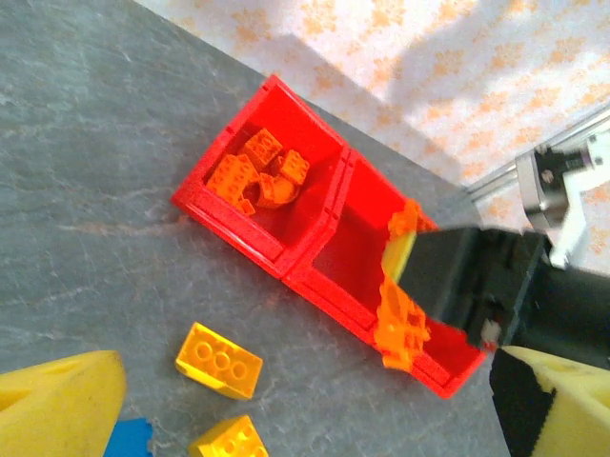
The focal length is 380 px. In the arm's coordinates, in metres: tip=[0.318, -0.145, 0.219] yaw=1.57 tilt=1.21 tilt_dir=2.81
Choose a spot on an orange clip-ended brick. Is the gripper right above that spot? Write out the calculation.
Orange clip-ended brick: at (400, 324)
Going straight down, the gripper lands at: (86, 446)
Offset right in the image ~ 0.137 m
Offset up in the image ~ 0.068 m
Image right, in the arm's axes = (cos(yaw), sin(yaw)) = (cos(1.57), sin(1.57)) = (0.001, 1.000)
Image up, in the arm's axes = (-sin(yaw), cos(yaw)) = (-1.000, 0.001)
Move = offset right * image right + offset up * image up = 0.137 * (0.001, 1.000) + 0.068 * (-1.000, 0.001) = (-0.068, 0.137) m
Target = tip + move = (0.318, -0.145) + (-0.068, 0.137) = (0.250, -0.008) m
Distance to move = sqrt((-0.068)**2 + 0.137**2) = 0.153 m
Lined up (within 0.02 m)? 0.153 >= 0.02, so no
